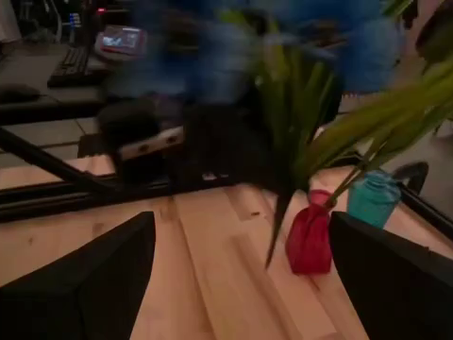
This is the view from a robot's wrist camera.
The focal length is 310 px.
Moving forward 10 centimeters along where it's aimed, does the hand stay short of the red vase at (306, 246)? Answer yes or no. yes
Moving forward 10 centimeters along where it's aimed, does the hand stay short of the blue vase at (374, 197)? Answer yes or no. yes
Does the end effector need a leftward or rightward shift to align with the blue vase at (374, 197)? right
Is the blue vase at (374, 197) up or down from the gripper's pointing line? down
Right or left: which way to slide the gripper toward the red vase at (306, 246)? right
